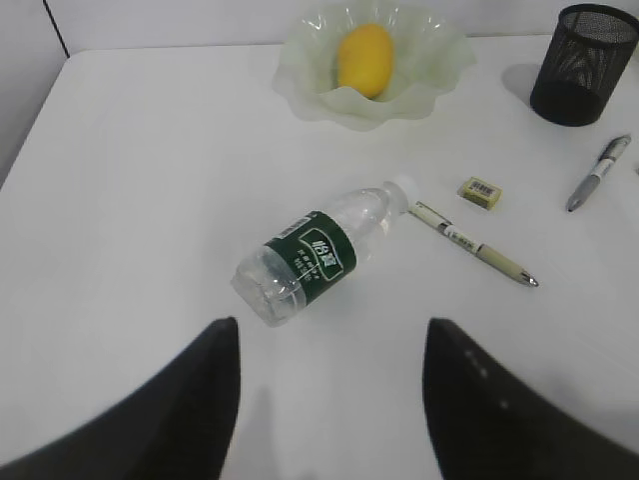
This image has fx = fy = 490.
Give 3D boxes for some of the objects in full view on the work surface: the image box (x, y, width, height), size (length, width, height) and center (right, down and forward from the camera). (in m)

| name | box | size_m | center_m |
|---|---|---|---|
| plastic water bottle | [232, 176, 186, 150] | [0.171, 0.066, 0.058] | [0.010, 0.000, 0.409] |

